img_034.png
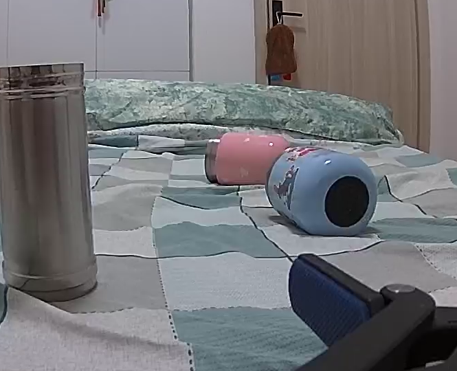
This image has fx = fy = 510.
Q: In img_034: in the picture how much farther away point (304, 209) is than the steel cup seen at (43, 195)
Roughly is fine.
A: That's about 170 millimetres.
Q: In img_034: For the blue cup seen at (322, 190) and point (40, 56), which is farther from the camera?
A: Farther: point (40, 56)
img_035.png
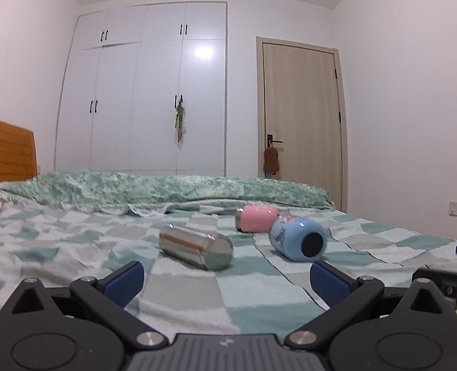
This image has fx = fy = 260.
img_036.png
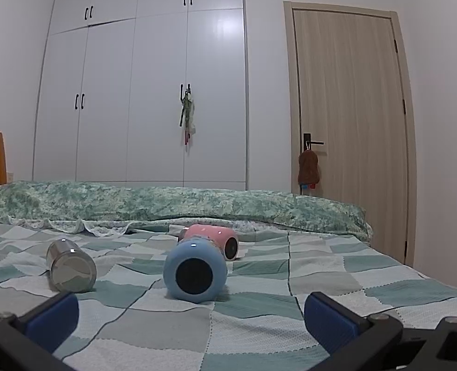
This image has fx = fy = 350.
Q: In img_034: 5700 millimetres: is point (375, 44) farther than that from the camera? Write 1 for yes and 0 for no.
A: 0
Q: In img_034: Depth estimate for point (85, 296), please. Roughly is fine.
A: That's 301 millimetres.
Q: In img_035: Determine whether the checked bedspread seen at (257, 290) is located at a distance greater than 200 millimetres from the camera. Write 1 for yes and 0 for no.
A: 1
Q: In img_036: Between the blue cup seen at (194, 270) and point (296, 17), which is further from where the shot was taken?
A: Point (296, 17) is further.
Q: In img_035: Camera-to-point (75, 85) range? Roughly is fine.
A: Roughly 2213 millimetres.
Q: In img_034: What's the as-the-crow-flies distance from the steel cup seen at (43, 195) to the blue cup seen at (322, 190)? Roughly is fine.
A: It's about 249 millimetres.
